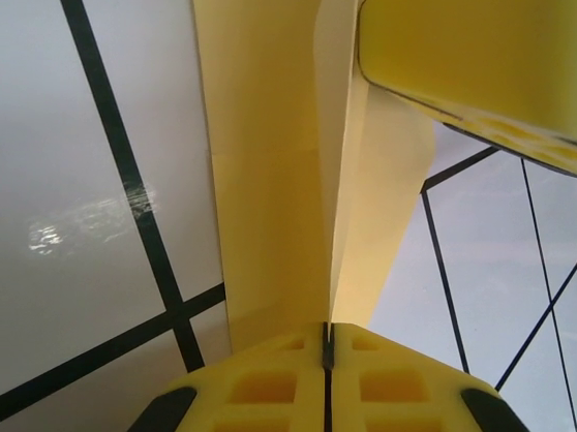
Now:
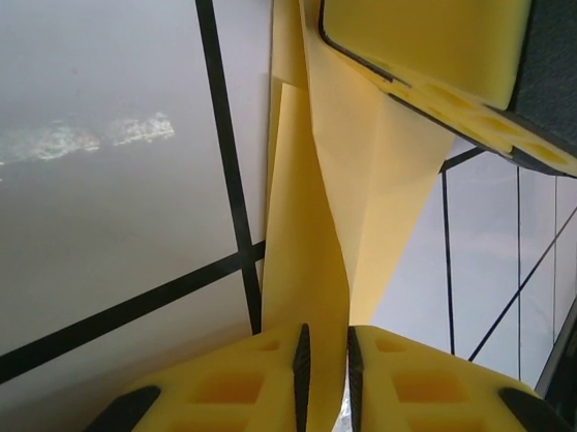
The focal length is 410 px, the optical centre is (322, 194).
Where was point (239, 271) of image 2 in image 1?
[170, 330]
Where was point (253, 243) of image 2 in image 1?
[186, 299]
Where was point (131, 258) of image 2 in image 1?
[37, 334]
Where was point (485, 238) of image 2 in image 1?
[493, 253]
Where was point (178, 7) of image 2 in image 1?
[66, 82]
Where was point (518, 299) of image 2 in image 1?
[552, 313]
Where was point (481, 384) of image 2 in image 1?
on the gripper
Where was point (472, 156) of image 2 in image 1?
[459, 170]
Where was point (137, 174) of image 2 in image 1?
[34, 248]
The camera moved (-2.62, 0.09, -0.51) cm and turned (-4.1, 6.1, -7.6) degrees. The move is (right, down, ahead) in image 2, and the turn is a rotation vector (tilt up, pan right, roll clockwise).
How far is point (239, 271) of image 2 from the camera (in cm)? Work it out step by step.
In image 1: (170, 330)
Lens distortion: small
Without the rotation = (170, 330) rotated by (4.1, -6.1, 7.6) degrees = (106, 279)
Shift in x = 106 - 239 = -133 px
Pixels from centre = 106 - 322 = -216 px
Depth = (focal length × move right - pixels from centre × move ahead) / shift = (410 × (-2.62) - (-216) × (-0.51)) / (-133) = (-1074.2 - 110.16) / (-133) = -1184.36 / (-133) = 8.9 cm
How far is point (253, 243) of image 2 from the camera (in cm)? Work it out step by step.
In image 1: (186, 299)
Lens distortion: small
Without the rotation = (186, 299) rotated by (4.1, -6.1, 7.6) degrees = (127, 250)
Shift in x = 127 - 253 = -126 px
Pixels from centre = 127 - 322 = -195 px
Depth = (focal length × move right - pixels from centre × move ahead) / shift = (410 × (-2.62) - (-195) × (-0.51)) / (-126) = (-1074.2 - 99.45) / (-126) = -1173.65 / (-126) = 9.3 cm
